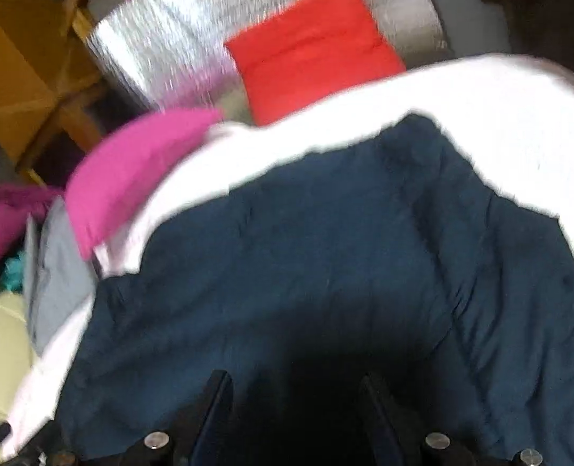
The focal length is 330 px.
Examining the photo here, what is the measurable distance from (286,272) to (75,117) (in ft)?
3.391

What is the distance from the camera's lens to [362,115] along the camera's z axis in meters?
0.521

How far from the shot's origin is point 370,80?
70.2 cm

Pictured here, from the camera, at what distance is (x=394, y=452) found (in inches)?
2.53

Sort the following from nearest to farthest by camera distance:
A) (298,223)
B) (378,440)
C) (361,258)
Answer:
(378,440)
(361,258)
(298,223)

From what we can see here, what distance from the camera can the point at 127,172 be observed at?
1.953 feet

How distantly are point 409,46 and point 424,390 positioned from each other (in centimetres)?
101.1

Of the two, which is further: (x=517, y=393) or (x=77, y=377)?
(x=77, y=377)

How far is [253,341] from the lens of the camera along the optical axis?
0.171 metres

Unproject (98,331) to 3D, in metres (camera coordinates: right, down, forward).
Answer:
(-0.217, 0.103, 0.318)

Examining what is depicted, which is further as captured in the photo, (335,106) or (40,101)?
(40,101)

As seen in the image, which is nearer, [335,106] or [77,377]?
[77,377]

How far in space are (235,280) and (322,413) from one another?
11.4cm

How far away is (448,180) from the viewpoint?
189mm

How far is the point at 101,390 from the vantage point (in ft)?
0.718

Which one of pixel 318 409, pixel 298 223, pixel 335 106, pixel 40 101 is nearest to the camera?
pixel 318 409

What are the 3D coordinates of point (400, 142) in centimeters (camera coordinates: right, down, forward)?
(8.9, -7.5, 24.6)

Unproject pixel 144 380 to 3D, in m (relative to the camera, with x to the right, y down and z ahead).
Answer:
(-0.099, 0.098, 0.194)

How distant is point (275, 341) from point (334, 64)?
74.8 cm

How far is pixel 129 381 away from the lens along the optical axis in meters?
0.202

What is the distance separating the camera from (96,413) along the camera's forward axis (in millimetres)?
200

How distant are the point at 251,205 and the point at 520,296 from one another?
22.0cm

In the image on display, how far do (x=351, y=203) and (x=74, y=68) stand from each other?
47.51 inches
